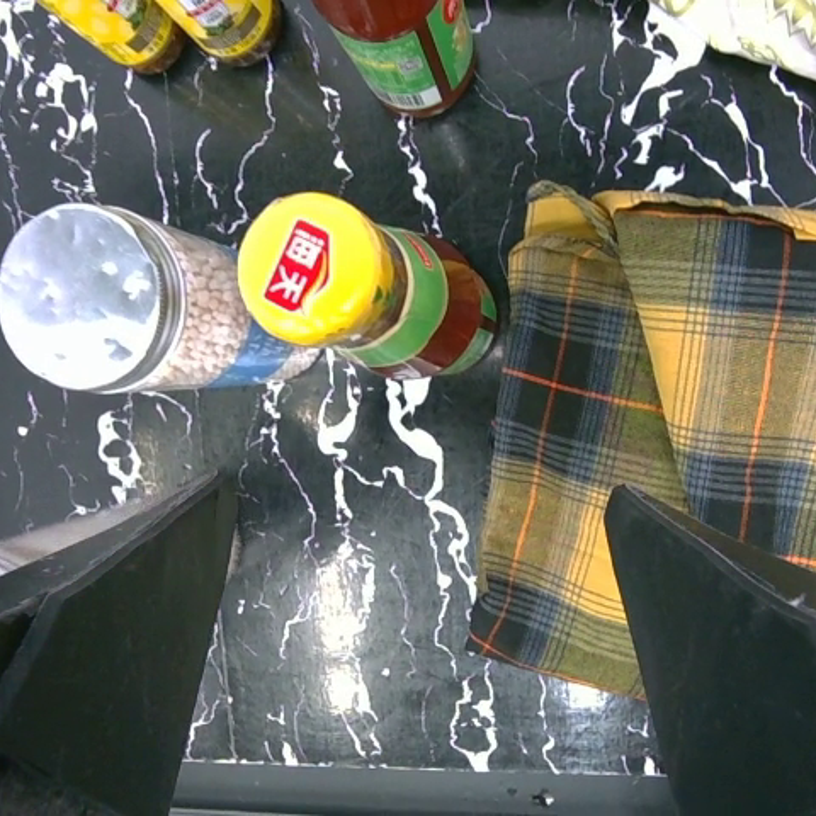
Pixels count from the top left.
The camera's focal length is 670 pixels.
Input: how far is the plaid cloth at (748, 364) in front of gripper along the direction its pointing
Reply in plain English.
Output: 9.9 centimeters.
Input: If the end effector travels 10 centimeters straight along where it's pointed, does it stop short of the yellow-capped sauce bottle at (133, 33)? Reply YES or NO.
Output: YES
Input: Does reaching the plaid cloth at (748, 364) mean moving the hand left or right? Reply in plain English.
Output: From what I can see, right.
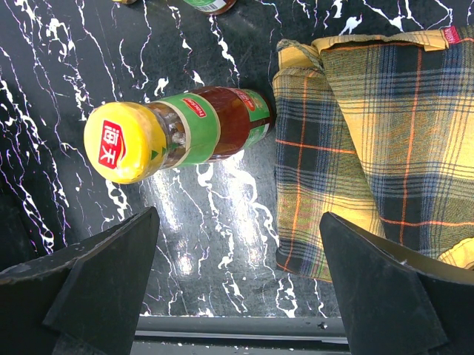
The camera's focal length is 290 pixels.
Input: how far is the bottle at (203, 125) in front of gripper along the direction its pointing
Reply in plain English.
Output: 3.7 centimeters.
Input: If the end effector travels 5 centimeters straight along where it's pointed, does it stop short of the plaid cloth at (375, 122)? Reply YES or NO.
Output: YES
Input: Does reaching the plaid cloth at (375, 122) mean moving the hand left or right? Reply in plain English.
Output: From what I can see, right.
